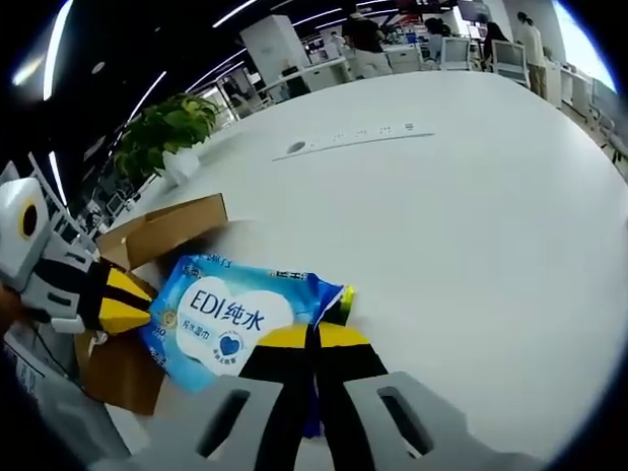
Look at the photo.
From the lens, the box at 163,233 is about 7.2 in away.
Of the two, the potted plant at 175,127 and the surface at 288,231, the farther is the potted plant at 175,127.
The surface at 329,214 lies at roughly 8.9 in from the camera.
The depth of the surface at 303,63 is 155.3 in.
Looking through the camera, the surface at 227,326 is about 5.2 in away.
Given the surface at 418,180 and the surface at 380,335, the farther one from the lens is the surface at 418,180.
